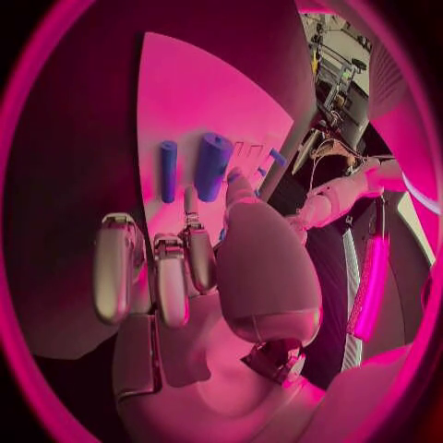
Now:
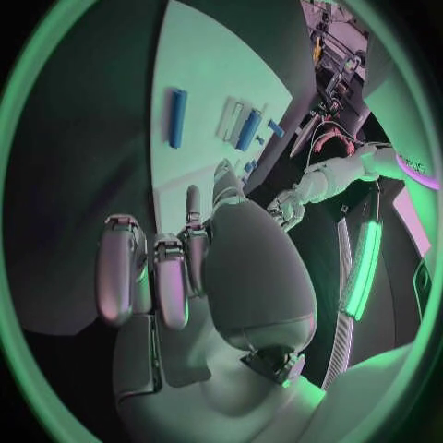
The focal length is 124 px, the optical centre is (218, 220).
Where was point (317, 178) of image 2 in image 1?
[321, 202]
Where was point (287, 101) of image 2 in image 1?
[288, 125]
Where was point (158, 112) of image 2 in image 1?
[145, 170]
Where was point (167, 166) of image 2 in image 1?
[162, 218]
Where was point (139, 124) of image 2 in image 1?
[127, 184]
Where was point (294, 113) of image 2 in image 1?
[295, 135]
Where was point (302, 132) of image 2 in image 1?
[303, 148]
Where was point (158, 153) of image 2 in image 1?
[151, 209]
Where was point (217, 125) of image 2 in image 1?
hidden
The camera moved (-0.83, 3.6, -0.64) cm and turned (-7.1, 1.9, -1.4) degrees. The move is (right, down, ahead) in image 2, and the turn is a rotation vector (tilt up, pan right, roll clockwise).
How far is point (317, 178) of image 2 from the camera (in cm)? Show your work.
Match in image 1: (321, 202)
Lens distortion: too large to triangulate
Depth by eye: about 34.2 cm
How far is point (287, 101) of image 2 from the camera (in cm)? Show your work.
Match in image 1: (288, 125)
Lens distortion: too large to triangulate
Depth by eye: about 25.8 cm
